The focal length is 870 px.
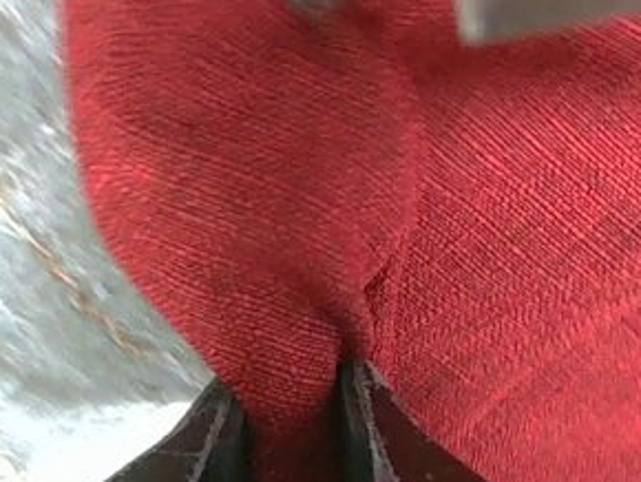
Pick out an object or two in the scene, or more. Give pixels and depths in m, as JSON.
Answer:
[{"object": "napkin", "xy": [575, 259], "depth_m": 0.145}]

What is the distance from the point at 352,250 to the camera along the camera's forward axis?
0.13 m

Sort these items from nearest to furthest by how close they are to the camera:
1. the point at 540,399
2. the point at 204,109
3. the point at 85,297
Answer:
the point at 204,109
the point at 85,297
the point at 540,399

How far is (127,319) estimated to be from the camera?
14.1 centimetres

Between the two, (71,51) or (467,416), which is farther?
(467,416)

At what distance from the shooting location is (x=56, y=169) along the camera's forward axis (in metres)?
0.13

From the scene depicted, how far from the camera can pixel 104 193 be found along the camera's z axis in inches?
4.79

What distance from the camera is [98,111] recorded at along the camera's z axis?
11.7cm

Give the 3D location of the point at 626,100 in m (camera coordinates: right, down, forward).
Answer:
(0.049, -0.023, 0.141)

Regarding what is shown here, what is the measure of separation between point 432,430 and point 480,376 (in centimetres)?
1.3

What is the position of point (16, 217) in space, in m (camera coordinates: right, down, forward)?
(-0.046, -0.003, 0.130)

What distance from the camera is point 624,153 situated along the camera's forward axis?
0.465 ft

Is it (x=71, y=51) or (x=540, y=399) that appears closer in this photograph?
(x=71, y=51)

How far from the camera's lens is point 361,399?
0.407 ft

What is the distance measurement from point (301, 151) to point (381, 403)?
0.122 ft

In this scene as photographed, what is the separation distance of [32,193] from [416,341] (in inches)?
2.61

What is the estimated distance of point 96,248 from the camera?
0.445ft
